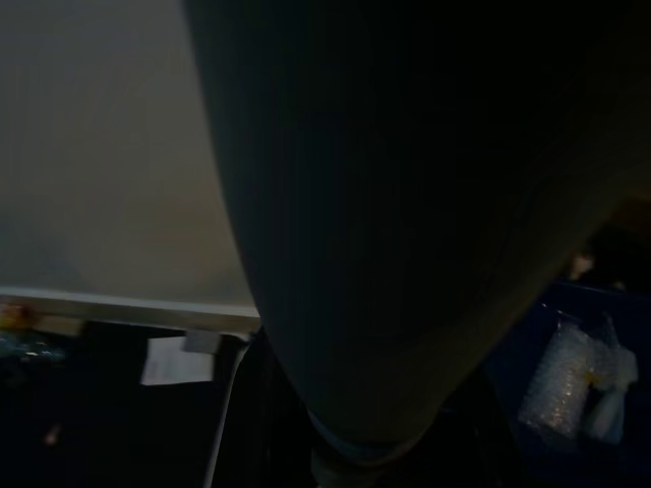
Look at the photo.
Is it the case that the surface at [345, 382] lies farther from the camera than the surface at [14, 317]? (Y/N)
N
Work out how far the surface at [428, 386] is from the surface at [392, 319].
approximately 1.6cm
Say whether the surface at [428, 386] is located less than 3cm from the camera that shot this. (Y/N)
N
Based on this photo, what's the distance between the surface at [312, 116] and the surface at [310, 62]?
approximately 0.5cm
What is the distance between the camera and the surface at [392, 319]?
approximately 5.2cm
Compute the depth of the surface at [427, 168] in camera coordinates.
approximately 4.1cm
